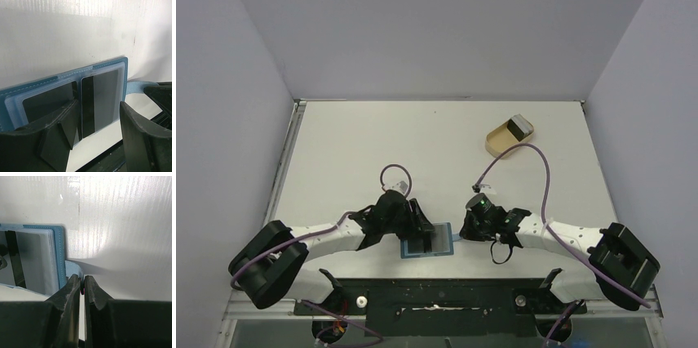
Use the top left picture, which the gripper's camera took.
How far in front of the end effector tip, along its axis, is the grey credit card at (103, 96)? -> 0.023 m
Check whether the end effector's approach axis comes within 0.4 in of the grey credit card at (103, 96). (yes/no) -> No
